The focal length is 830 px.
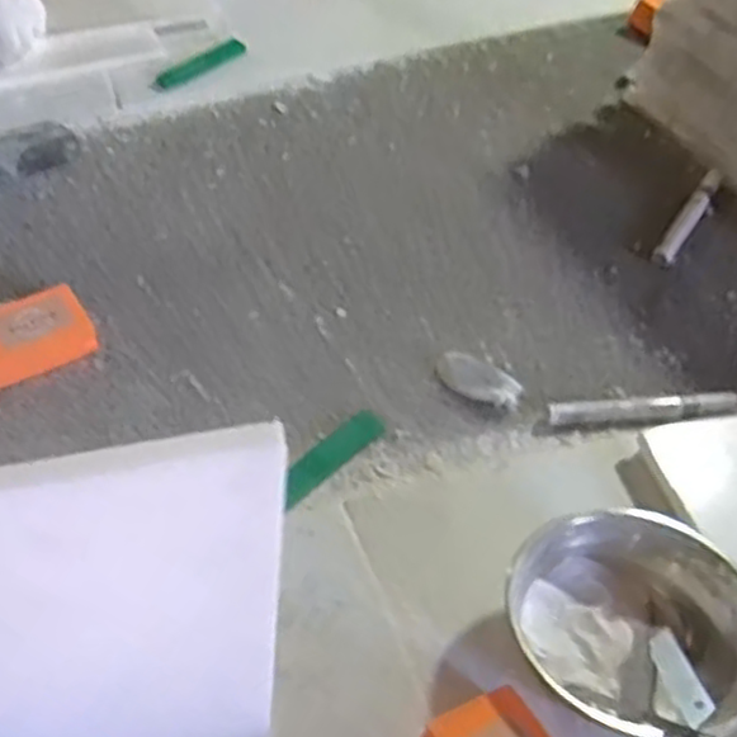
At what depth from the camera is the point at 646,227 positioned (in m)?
0.858

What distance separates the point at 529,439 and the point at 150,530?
1.504 ft

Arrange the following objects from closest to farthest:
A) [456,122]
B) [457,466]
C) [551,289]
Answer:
[457,466] < [551,289] < [456,122]

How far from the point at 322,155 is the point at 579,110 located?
0.283m

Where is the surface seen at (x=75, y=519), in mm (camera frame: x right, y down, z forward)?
(-89, 45, 238)

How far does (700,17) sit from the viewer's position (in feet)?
2.949

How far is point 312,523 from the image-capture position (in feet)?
1.901

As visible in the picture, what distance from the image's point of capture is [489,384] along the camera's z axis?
0.691 m

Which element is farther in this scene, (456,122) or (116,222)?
(456,122)

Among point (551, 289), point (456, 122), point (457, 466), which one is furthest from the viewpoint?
point (456, 122)

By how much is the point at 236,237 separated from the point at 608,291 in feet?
1.102

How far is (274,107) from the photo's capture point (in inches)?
37.18

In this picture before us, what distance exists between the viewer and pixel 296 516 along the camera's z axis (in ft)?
1.908

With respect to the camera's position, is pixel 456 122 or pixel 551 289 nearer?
pixel 551 289

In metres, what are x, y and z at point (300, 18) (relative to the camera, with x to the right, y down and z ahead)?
(-0.091, -0.405, 1.069)

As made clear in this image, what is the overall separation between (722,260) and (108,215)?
0.565 metres

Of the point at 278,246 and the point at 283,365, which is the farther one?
the point at 278,246

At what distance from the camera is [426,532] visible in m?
0.589

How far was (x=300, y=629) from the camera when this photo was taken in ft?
1.712

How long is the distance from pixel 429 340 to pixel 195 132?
0.364m

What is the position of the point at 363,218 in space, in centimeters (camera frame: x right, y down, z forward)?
(-1.1, -13.8, 84.6)

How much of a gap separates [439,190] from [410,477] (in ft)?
1.185

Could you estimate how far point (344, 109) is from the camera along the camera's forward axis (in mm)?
960
